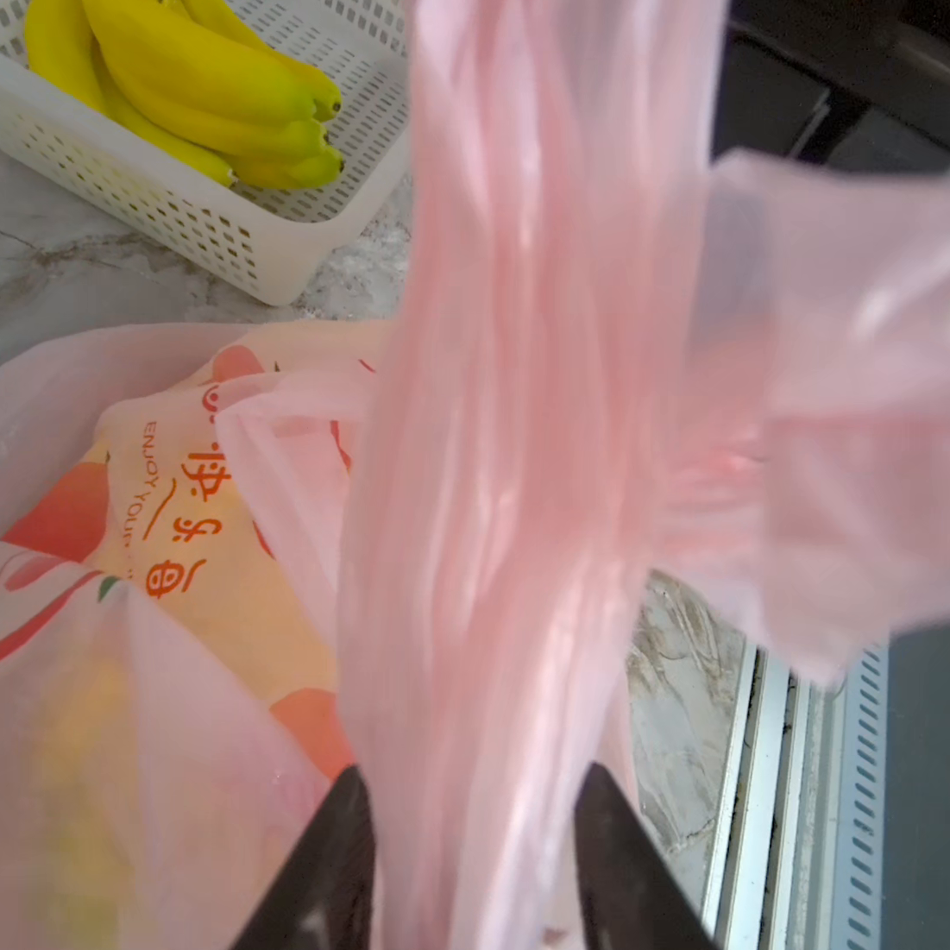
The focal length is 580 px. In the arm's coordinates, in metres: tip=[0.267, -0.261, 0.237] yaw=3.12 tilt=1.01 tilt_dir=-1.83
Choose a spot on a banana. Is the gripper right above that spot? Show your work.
Banana: at (197, 68)
Where the gripper would land: (478, 793)
Offset right in the picture ≈ -0.115 m
Offset up in the picture ≈ 0.318 m
Picture right, in the arm's axes = (cos(yaw), sin(yaw)) = (cos(3.12), sin(3.12)) = (-1.000, 0.022)
Picture up, in the arm's axes = (-sin(yaw), cos(yaw)) = (-0.022, -1.000)
Move = offset right × picture right + offset up × picture up = -0.115 × (-1.000, 0.022) + 0.318 × (-0.022, -1.000) = (0.108, -0.321) m
Goal = tip + move = (0.267, -0.261) + (0.108, -0.321) = (0.375, -0.582) m
Length of the move = √(0.108² + (-0.321)²) = 0.339 m
Lined up (within 0.02 m)? 0.339 ≥ 0.02, so no
